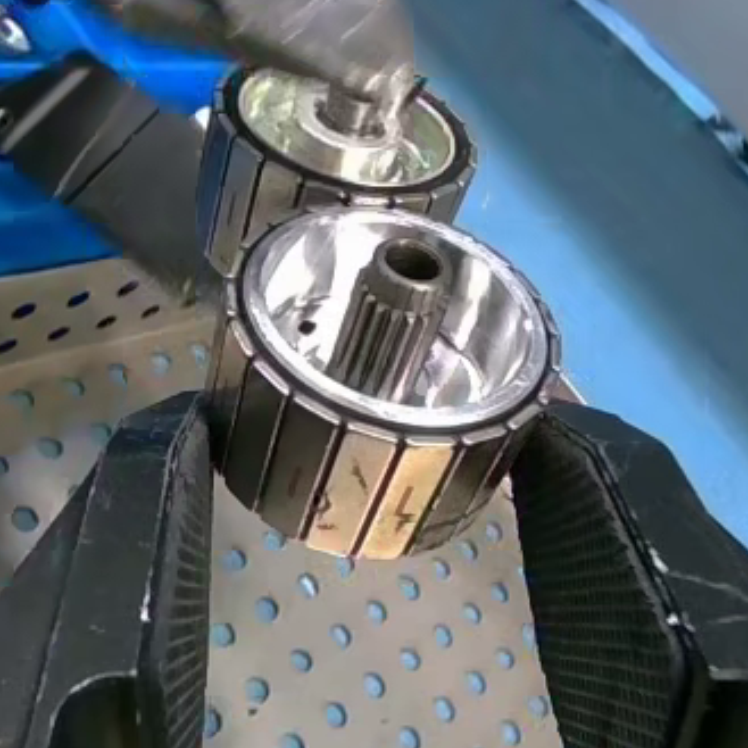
Q1. What's the minimum gripper opening that fits around the roller?
A1. The roller measures 0.032 m across.

Q2. Find the depth of the roller.
A2. The range from the camera to the roller is 0.086 m.

